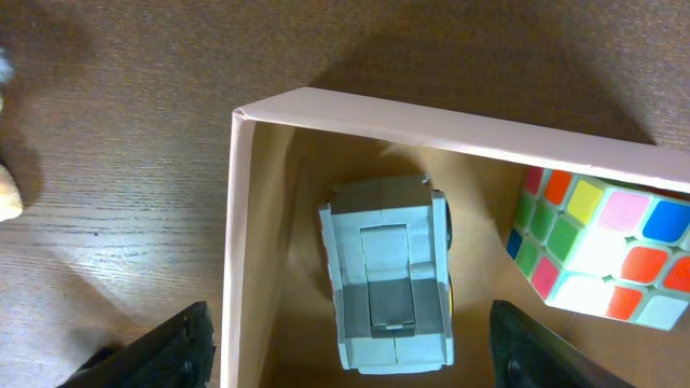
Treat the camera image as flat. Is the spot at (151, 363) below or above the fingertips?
below
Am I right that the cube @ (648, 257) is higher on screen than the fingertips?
yep
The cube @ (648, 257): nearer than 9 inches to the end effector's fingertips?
yep
